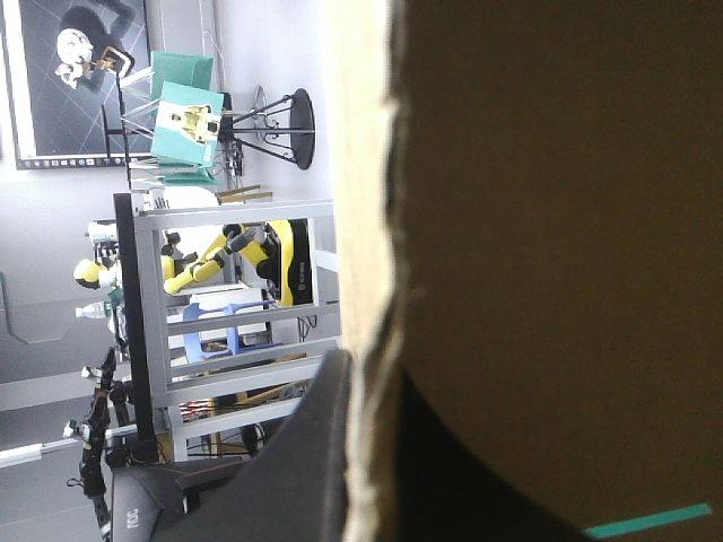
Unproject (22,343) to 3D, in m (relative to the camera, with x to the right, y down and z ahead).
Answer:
(-2.564, 0.772, 4.327)

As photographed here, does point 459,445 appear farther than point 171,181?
No

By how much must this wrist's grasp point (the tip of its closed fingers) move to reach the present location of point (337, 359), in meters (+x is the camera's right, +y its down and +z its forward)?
(-0.005, -0.009, -0.011)

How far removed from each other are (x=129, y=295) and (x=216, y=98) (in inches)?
66.05

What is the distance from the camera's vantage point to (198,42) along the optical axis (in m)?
4.487

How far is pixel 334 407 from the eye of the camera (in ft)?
0.298

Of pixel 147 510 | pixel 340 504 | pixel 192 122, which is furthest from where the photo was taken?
pixel 192 122

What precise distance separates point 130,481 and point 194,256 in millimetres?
1832

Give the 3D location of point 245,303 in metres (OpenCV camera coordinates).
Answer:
(-0.687, 0.372, 3.457)

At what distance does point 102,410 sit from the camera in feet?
6.656

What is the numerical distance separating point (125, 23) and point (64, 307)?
2286 millimetres

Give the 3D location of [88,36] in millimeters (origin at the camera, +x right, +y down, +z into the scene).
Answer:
(-2084, -1610, 4390)

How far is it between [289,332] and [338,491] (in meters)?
3.743

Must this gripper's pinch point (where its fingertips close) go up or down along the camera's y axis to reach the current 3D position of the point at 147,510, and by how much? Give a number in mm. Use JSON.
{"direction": "down", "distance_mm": 670}

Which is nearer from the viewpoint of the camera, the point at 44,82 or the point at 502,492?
the point at 502,492

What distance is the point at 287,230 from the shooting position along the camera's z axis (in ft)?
10.676

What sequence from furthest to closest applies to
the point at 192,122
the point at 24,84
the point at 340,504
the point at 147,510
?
the point at 24,84, the point at 192,122, the point at 147,510, the point at 340,504

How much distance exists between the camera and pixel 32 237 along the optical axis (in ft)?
14.054

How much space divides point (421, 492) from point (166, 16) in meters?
4.959

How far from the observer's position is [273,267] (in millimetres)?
3363

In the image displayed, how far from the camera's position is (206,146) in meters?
3.044

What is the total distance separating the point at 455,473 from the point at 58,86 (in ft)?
16.495

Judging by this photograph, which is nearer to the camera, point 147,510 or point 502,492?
point 502,492

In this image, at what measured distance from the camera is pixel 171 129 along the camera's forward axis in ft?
9.777

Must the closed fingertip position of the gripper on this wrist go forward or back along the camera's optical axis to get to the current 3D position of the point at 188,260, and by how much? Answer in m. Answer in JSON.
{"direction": "forward", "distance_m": 3.169}

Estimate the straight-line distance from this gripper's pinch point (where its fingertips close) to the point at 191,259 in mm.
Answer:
3324

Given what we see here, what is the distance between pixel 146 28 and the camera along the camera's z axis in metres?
4.481
